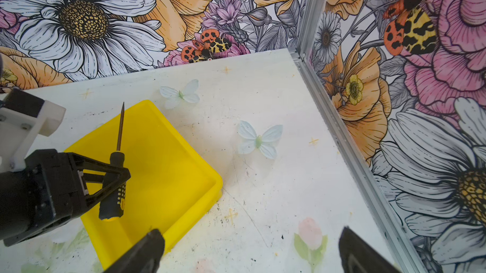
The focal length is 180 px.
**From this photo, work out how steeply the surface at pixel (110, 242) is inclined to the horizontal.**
roughly 89°

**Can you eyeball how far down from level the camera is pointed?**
roughly 59°

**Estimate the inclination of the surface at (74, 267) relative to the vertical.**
roughly 90°

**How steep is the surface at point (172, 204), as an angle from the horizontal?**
roughly 1°

